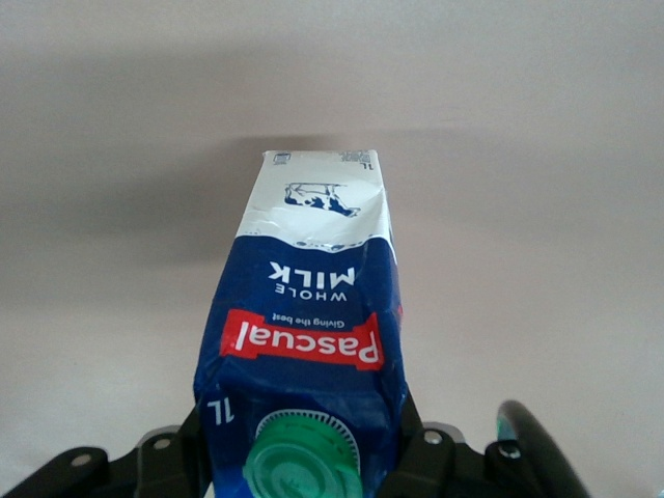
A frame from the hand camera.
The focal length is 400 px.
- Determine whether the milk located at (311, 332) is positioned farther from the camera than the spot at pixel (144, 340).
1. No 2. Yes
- 1
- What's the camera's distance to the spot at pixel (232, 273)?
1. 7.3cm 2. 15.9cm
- 2
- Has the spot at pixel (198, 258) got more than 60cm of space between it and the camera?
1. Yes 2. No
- 2
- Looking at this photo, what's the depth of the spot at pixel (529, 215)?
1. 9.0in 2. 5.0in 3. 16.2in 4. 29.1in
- 3
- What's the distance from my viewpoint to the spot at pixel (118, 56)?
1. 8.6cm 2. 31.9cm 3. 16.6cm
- 2
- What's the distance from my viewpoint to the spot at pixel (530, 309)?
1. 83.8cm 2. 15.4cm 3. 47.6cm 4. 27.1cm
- 3
